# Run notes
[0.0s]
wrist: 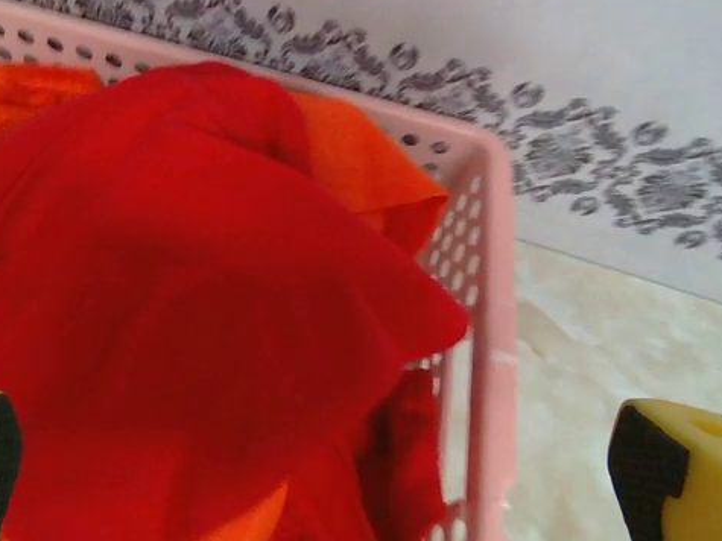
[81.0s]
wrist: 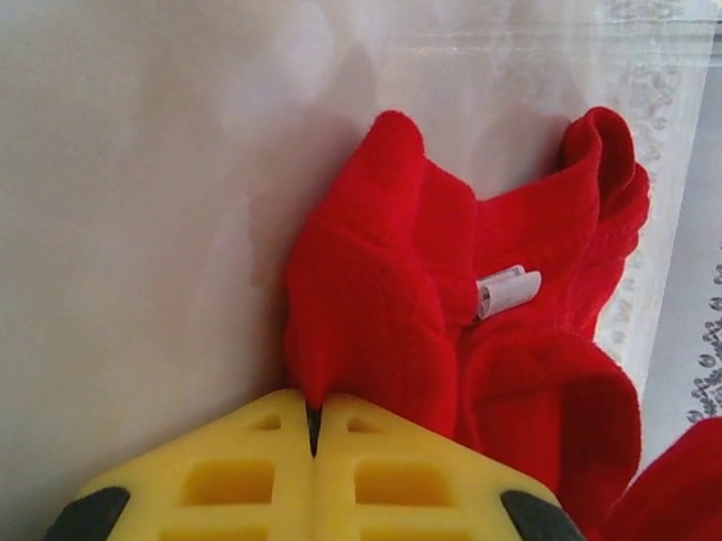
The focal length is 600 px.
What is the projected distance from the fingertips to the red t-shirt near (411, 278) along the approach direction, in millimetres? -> 5 millimeters
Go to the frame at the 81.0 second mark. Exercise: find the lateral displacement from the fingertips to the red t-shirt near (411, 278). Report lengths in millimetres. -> right by 14 millimeters
